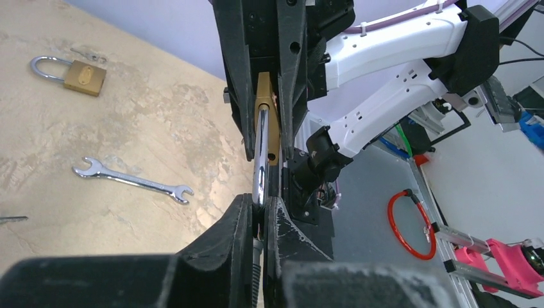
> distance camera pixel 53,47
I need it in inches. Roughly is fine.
About 20 in.
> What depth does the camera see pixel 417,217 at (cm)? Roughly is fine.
About 81 cm from the camera.
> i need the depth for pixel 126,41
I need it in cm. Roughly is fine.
About 61 cm from the camera.
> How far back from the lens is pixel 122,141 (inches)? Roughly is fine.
About 18 in.
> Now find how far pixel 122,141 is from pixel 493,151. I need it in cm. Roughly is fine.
Estimated: 295 cm.
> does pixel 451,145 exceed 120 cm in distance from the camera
yep
